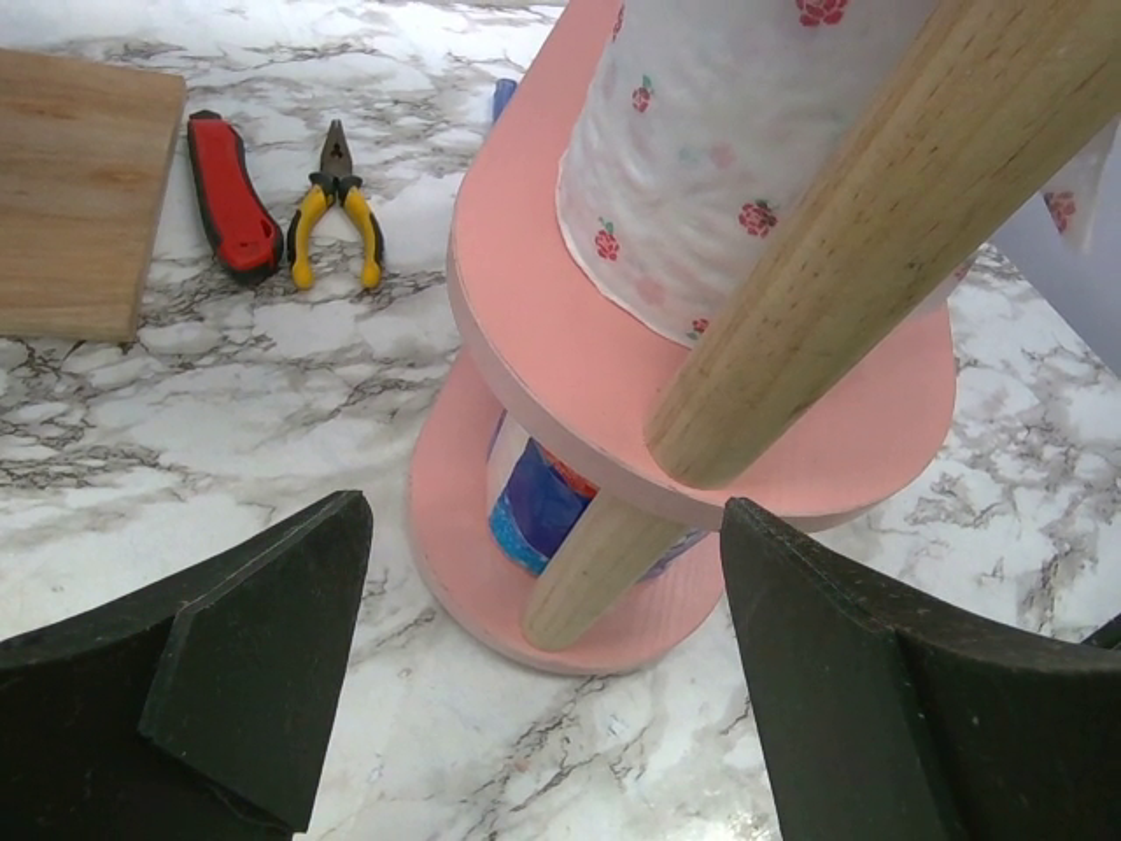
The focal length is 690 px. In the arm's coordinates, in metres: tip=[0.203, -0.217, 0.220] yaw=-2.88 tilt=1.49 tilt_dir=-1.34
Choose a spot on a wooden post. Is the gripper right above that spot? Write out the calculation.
Wooden post: pixel (1006, 86)
Going straight down, the gripper lands at: (424, 717)
Gap right in the image ≈ 0.039 m
Gap up in the image ≈ 0.019 m
Image right, in the arm's axes = (cos(yaw), sin(yaw)) = (cos(-2.88), sin(-2.88)) = (-0.966, -0.259)
Image up, in the arm's axes = (-sin(yaw), cos(yaw)) = (0.259, -0.966)
Move = gap right × image right + gap up × image up = 0.039 × (-0.966, -0.259) + 0.019 × (0.259, -0.966) = (-0.033, -0.028) m
New position = tip + move = (0.203, -0.217) + (-0.033, -0.028) = (0.170, -0.245) m
Distance to move = √((-0.033)² + (-0.028)²) = 0.043 m
Lined up (within 0.02 m)? 0.043 ≥ 0.02, so no
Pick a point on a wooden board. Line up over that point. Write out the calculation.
Wooden board: pixel (88, 130)
Going straight down, the gripper lands at: (424, 717)
Gap right in the image ≈ -0.245 m
Gap up in the image ≈ 0.320 m
Image right, in the arm's axes = (cos(yaw), sin(yaw)) = (cos(-2.88), sin(-2.88)) = (-0.966, -0.259)
Image up, in the arm's axes = (-sin(yaw), cos(yaw)) = (0.259, -0.966)
Move = gap right × image right + gap up × image up = -0.245 × (-0.966, -0.259) + 0.320 × (0.259, -0.966) = (0.320, -0.246) m
New position = tip + move = (0.203, -0.217) + (0.320, -0.246) = (0.523, -0.463) m
Distance to move = √(0.320² + (-0.246)²) = 0.404 m
Already lined up (within 0.02 m)? 0.404 ≥ 0.02, so no
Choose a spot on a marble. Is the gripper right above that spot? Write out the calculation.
Marble: pixel (153, 451)
Going straight down, the gripper lands at: (424, 717)
Gap right in the image ≈ -0.148 m
Gap up in the image ≈ 0.116 m
Image right, in the arm's axes = (cos(yaw), sin(yaw)) = (cos(-2.88), sin(-2.88)) = (-0.966, -0.259)
Image up, in the arm's axes = (-sin(yaw), cos(yaw)) = (0.259, -0.966)
Move = gap right × image right + gap up × image up = -0.148 × (-0.966, -0.259) + 0.116 × (0.259, -0.966) = (0.173, -0.074) m
New position = tip + move = (0.203, -0.217) + (0.173, -0.074) = (0.376, -0.291) m
Distance to move = √(0.173² + (-0.074)²) = 0.188 m
Lined up (within 0.02 m)? 0.188 ≥ 0.02, so no
